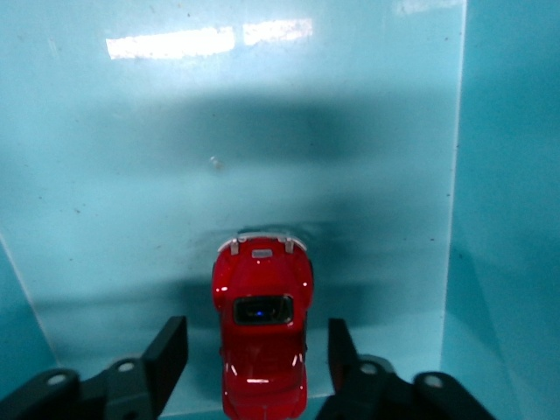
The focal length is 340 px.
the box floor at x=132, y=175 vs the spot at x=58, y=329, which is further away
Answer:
The spot at x=58, y=329
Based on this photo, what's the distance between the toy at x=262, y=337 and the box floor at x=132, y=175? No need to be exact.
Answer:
Approximately 94 mm
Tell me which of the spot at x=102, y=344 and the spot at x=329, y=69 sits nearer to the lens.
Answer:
The spot at x=329, y=69
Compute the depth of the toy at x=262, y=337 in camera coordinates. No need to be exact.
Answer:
Approximately 144 mm
